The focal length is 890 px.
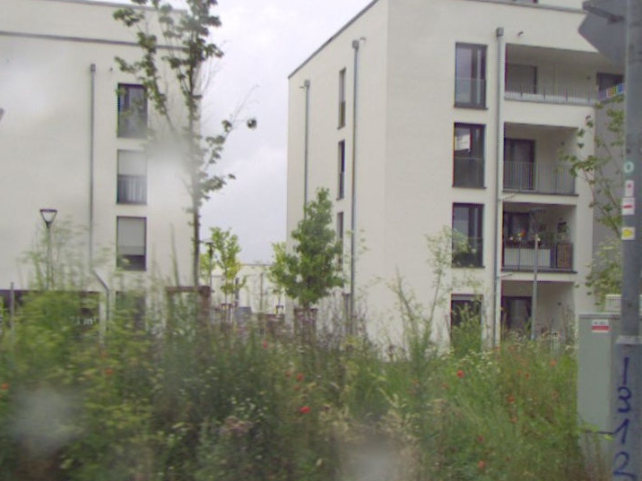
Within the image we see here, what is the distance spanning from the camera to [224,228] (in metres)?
48.8

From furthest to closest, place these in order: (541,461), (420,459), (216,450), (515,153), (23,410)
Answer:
(515,153), (541,461), (420,459), (216,450), (23,410)

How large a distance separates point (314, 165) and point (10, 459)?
36781 mm

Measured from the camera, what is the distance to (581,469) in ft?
24.5

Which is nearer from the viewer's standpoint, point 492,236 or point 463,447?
point 463,447

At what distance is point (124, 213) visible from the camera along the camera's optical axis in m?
40.3

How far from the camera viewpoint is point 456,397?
25.8ft

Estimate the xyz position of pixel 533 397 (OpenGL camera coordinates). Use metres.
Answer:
(2.15, -1.54, -9.09)

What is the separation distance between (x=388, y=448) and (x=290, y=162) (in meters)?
39.2

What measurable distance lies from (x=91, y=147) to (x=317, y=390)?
35.1 meters

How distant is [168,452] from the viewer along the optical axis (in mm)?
5897

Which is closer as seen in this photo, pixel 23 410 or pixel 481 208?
pixel 23 410

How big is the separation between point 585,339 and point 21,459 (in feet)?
15.9

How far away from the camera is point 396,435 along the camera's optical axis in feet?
23.1

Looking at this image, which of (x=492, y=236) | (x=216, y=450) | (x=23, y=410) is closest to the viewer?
(x=23, y=410)

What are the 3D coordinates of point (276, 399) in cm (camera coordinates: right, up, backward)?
(-34, -115, -657)

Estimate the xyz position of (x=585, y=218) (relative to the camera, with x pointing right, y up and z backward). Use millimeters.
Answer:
(10286, 792, -35823)

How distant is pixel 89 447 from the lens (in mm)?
5469

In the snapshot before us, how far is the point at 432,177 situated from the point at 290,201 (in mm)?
12682

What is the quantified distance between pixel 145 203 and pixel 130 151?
2346 mm

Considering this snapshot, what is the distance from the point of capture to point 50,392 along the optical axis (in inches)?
230

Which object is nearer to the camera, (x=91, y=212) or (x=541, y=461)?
(x=541, y=461)

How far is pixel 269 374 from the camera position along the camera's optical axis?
22.1ft
